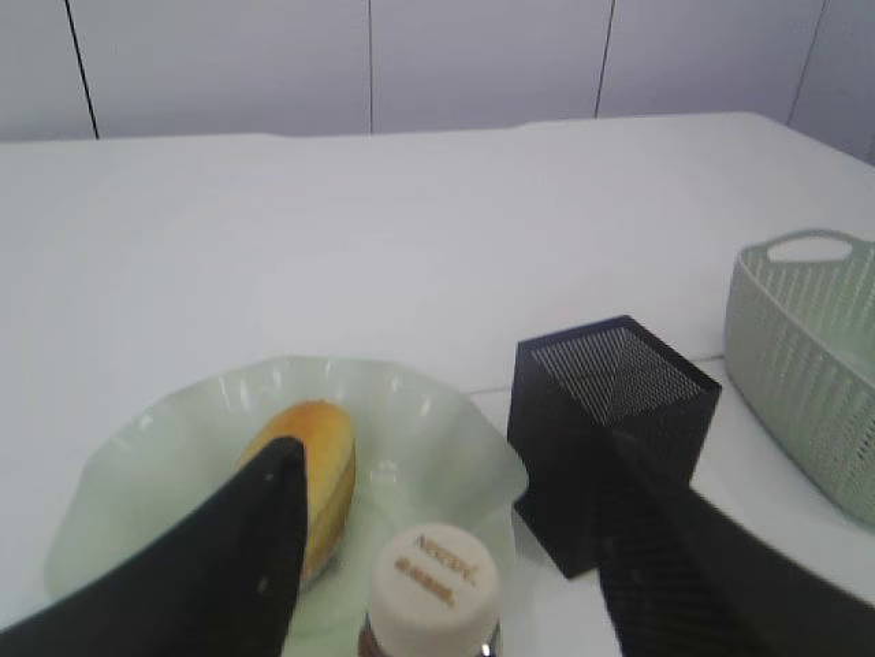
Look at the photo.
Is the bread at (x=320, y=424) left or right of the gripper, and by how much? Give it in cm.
6.5 cm to the left.
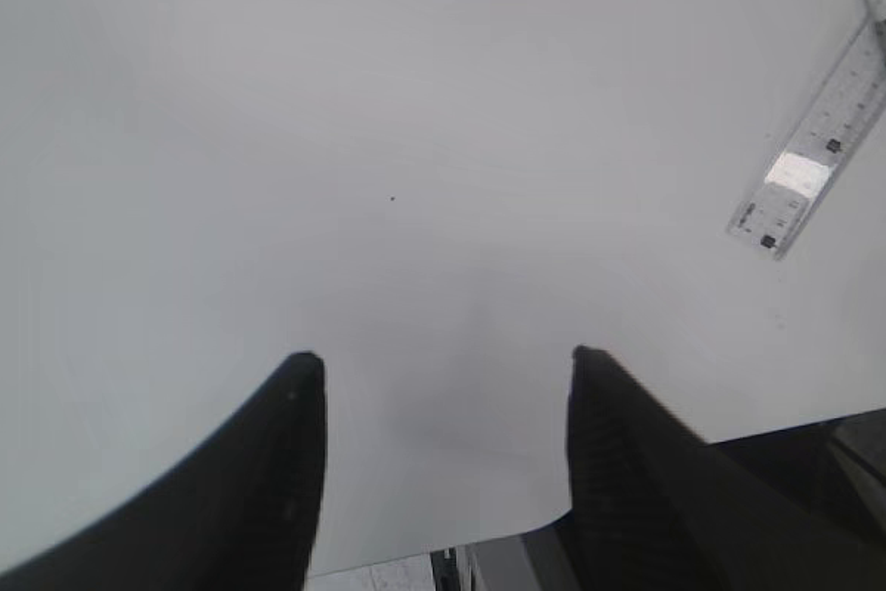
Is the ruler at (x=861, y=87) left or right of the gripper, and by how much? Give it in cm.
18.6 cm to the right.
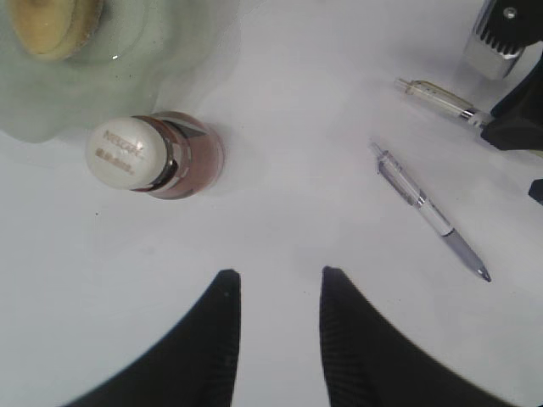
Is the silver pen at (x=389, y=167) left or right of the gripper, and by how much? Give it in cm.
9.1 cm to the right.
